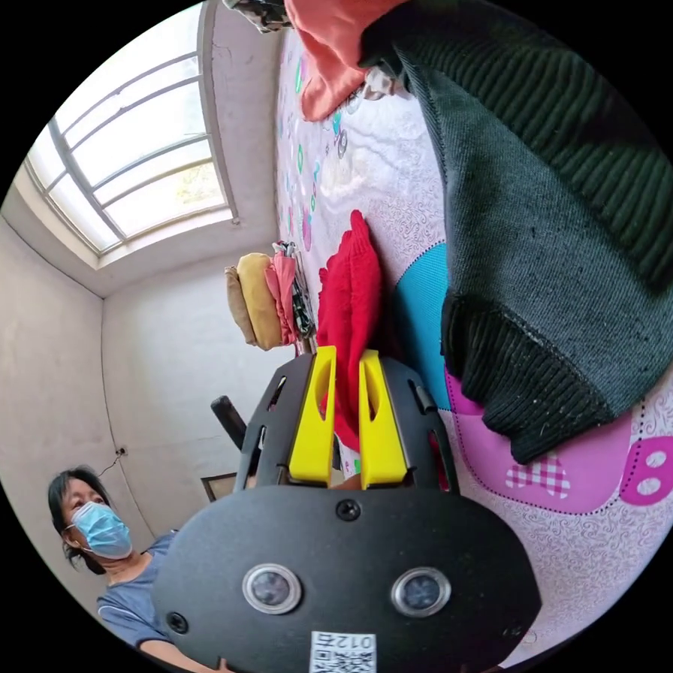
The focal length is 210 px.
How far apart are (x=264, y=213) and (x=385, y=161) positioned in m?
2.755

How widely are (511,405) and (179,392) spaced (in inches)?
128.21

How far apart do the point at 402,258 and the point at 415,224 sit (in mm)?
44

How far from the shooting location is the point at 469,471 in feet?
0.522

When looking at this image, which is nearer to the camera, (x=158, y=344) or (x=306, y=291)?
(x=306, y=291)

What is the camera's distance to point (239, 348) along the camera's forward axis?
266.0 centimetres

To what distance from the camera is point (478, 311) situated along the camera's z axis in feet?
0.413

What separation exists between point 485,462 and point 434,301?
160 mm

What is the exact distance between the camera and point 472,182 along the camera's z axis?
3.76 inches

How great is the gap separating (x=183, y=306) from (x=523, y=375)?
340.8 centimetres

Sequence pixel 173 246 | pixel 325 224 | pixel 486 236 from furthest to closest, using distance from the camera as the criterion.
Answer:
1. pixel 173 246
2. pixel 325 224
3. pixel 486 236

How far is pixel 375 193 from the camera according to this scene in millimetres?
239

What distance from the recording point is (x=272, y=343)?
3.343ft

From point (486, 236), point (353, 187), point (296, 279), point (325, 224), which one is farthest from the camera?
point (296, 279)

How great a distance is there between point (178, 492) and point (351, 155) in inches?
151.90

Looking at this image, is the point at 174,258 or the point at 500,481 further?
the point at 174,258

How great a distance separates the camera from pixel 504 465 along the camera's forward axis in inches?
4.73

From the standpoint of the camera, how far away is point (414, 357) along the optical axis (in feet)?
0.787

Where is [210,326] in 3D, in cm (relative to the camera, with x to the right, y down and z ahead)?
(-173.4, -15.3, 262.5)

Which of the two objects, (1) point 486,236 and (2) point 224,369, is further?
(2) point 224,369

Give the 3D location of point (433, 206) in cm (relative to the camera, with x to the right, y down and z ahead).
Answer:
(8.4, -11.6, 15.6)

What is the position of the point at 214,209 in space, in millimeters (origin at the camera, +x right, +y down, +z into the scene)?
(-1570, -1628, 2185)

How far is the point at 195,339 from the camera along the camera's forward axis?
2546mm
